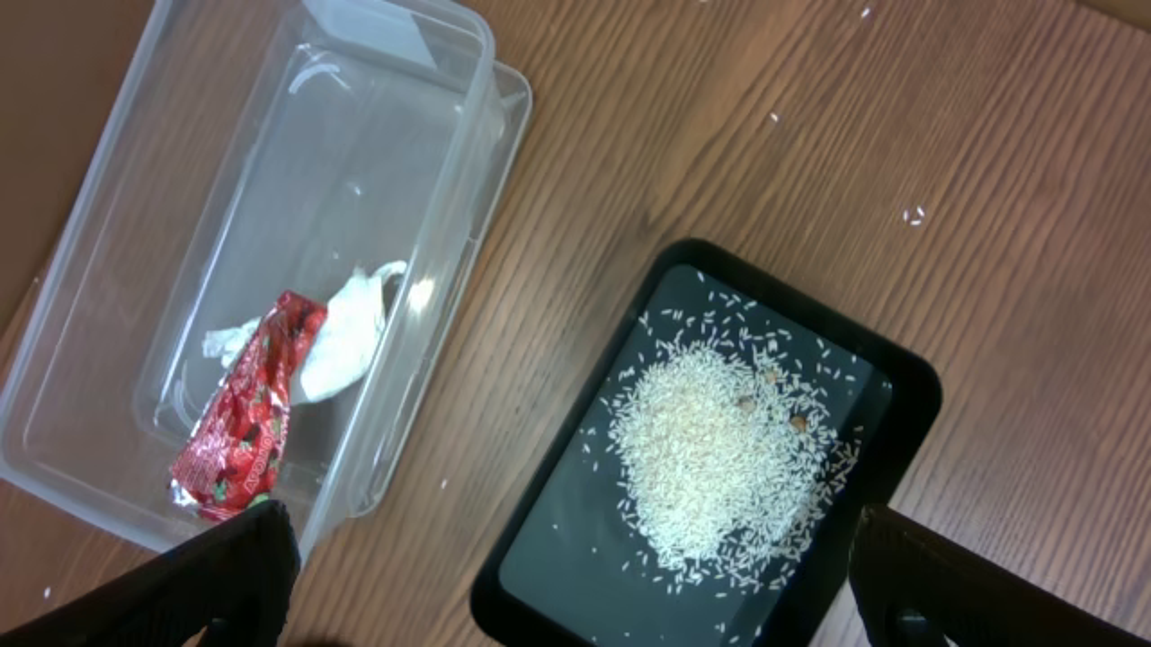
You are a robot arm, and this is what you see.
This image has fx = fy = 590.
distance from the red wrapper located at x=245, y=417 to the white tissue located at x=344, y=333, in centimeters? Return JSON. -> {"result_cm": 7.3}
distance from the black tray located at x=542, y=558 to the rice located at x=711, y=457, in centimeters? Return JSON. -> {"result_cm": 12.9}
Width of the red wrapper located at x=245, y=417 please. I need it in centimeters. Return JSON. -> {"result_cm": 4.5}
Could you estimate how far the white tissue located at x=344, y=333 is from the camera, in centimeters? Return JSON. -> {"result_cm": 36.3}
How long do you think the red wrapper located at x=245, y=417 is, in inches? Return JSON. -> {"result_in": 5.2}
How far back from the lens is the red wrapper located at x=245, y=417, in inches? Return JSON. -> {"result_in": 13.1}
